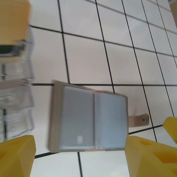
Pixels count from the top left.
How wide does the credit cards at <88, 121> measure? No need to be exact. Around 10 cm.
